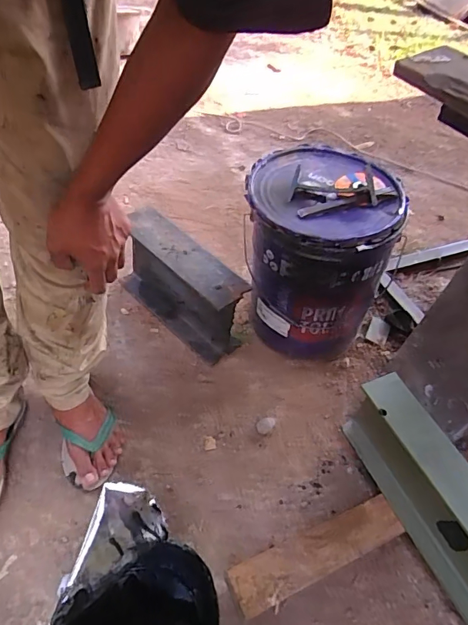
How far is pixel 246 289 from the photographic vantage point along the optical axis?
93.7 centimetres

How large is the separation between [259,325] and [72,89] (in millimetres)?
722

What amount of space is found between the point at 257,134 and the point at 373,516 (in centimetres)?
150.2

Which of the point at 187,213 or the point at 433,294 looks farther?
the point at 187,213

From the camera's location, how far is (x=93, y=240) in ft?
1.814

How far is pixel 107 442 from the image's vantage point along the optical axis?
33.37 inches

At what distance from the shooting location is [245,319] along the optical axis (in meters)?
1.128

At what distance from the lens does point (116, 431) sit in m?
0.876

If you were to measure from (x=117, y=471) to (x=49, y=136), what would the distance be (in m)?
0.595

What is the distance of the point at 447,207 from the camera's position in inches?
60.53

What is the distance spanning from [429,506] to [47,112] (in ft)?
2.723

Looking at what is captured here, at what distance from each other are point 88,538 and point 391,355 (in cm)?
78.5

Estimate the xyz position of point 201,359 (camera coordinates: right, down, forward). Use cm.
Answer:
(-7.5, 10.8, 104.3)

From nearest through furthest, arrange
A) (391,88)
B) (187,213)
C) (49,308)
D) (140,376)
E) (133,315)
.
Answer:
(49,308)
(140,376)
(133,315)
(187,213)
(391,88)

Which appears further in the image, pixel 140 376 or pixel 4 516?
pixel 140 376

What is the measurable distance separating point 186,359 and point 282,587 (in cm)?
50.1

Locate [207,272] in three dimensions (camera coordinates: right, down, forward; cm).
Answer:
(-5.7, -8.4, 95.7)

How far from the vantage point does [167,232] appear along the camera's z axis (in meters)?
0.993

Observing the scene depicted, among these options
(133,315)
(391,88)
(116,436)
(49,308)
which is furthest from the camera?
(391,88)

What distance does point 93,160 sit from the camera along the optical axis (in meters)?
0.502

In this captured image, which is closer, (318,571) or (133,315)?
(318,571)

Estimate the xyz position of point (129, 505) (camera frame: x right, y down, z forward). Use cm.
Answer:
(-12.8, 23.5, 55.1)

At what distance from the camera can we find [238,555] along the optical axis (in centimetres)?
77.5
